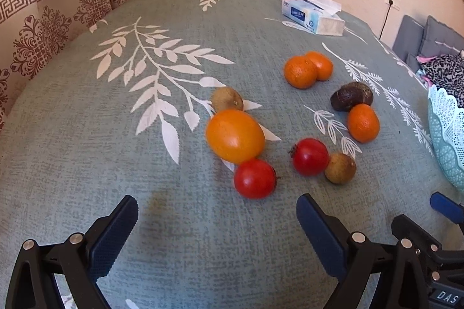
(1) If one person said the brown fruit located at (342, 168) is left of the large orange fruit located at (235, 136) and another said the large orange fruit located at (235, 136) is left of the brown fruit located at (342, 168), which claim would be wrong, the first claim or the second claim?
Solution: The first claim
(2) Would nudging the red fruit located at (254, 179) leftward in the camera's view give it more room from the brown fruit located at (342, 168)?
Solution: Yes
